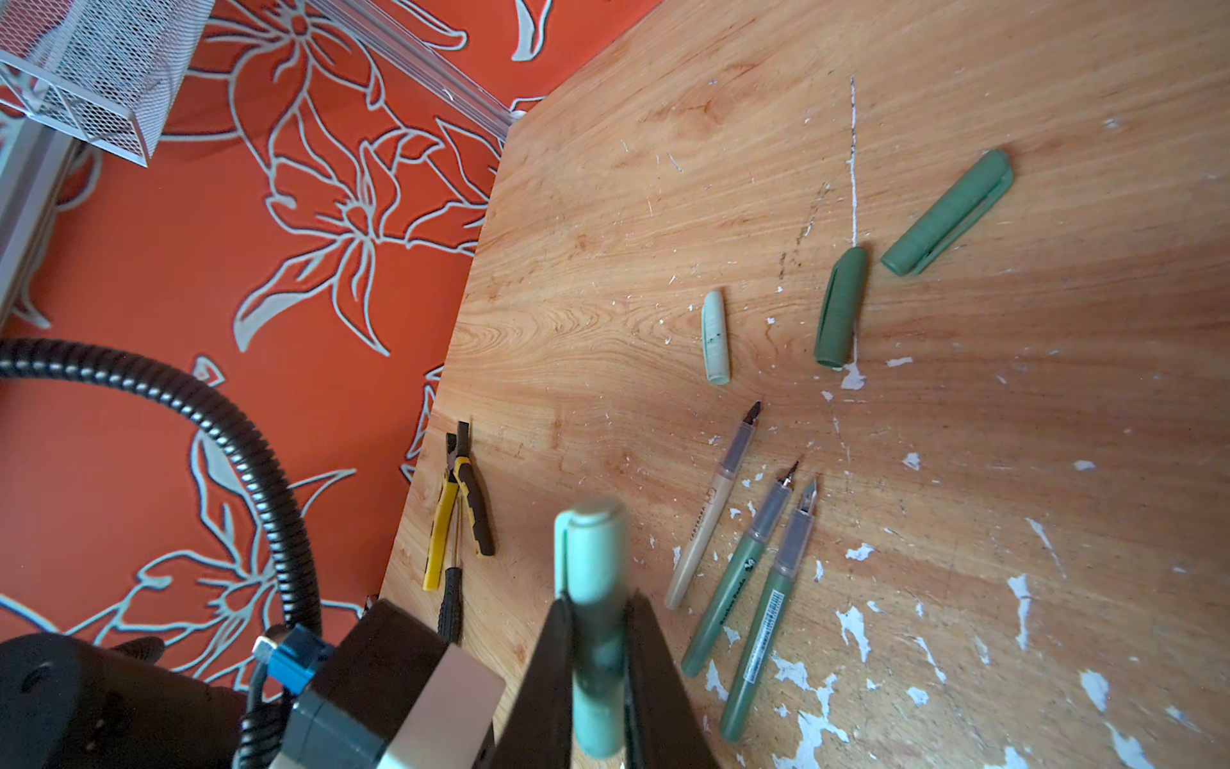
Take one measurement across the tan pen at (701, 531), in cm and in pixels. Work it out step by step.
Actual span ~ 12.3 cm
Opposite edges: (669, 609), (756, 402)
Apparent span = sqrt((756 - 669)**2 + (609 - 402)**2) = 225 px
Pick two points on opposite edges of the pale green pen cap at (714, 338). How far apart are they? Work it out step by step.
Actual span ~ 6.0 cm
Opposite edges: (710, 292), (719, 385)
Apparent span = sqrt((719 - 710)**2 + (385 - 292)**2) = 93 px
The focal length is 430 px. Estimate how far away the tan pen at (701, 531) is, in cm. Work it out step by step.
Distance = focal length * actual span / apparent span = 430 * 12.3 / 225 = 23.5 cm
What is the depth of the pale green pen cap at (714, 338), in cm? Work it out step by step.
Distance = focal length * actual span / apparent span = 430 * 6.0 / 93 = 27.7 cm
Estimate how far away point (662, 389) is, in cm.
30.9
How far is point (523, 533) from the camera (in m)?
0.389
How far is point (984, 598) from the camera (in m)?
0.161
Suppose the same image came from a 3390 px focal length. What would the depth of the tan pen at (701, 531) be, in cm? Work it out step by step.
Distance = focal length * actual span / apparent span = 3390 * 12.3 / 225 = 185.3 cm
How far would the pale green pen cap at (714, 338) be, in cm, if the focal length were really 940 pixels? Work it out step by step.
Distance = focal length * actual span / apparent span = 940 * 6.0 / 93 = 60.6 cm
